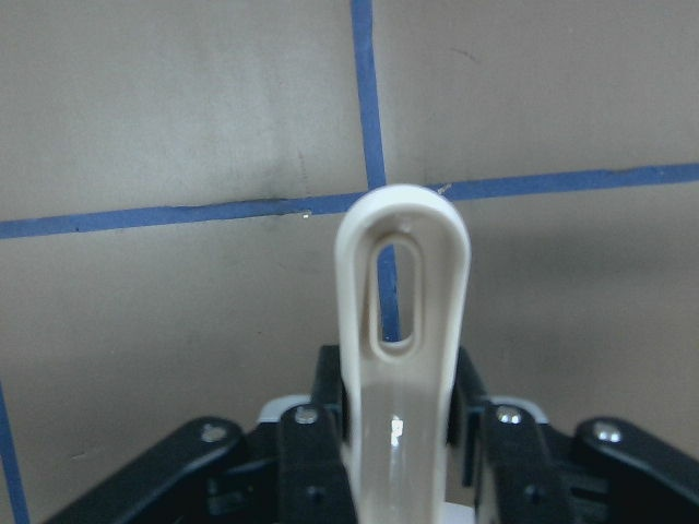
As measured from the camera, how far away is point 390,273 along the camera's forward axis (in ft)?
0.899

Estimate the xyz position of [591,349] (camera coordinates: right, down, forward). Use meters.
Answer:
(0.128, 0.048, 0.273)

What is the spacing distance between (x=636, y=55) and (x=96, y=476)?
37.8cm

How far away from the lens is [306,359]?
0.281 metres

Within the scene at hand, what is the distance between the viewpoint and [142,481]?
88 millimetres

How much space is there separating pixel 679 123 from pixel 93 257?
1.053 feet

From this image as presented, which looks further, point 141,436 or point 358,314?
point 141,436

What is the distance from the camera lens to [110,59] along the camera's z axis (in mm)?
270

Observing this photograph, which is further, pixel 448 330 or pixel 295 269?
pixel 295 269

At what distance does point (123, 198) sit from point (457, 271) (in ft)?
0.703

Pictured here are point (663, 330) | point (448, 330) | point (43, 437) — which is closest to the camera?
point (448, 330)

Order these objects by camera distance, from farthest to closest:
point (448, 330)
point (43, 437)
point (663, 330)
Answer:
point (43, 437) > point (663, 330) > point (448, 330)

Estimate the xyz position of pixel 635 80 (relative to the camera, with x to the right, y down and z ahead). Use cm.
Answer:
(14.3, -9.2, 25.7)

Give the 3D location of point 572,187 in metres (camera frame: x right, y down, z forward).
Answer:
(0.114, -0.039, 0.265)

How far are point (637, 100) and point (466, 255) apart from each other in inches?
7.46

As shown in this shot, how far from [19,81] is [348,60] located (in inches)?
7.09

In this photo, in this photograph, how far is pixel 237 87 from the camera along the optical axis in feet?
0.880

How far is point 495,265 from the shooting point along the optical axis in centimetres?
27.1

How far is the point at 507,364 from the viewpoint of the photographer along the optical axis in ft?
0.906

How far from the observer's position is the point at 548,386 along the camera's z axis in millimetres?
277

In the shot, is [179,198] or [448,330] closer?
[448,330]

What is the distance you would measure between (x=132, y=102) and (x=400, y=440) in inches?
8.91

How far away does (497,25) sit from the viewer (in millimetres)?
258
